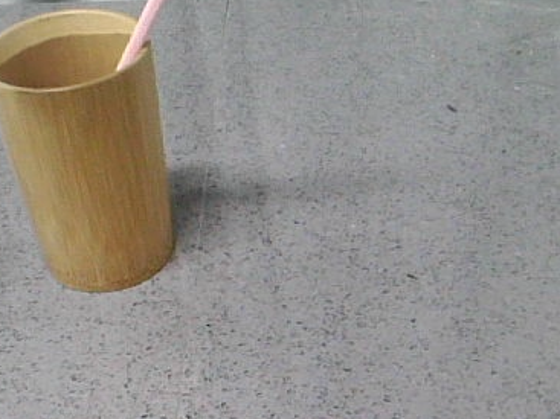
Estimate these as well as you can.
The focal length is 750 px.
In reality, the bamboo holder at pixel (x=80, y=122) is 8 cm wide.
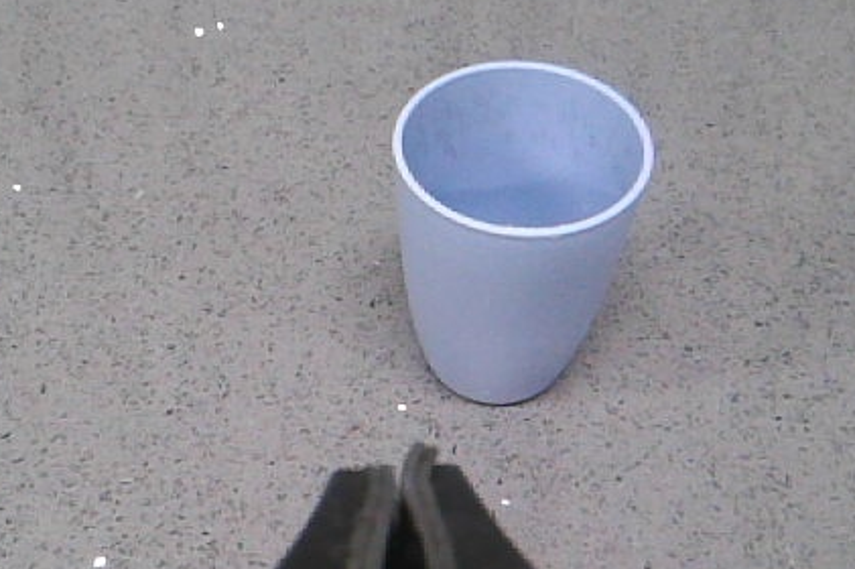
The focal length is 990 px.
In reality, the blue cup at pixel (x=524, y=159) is 7 cm wide.
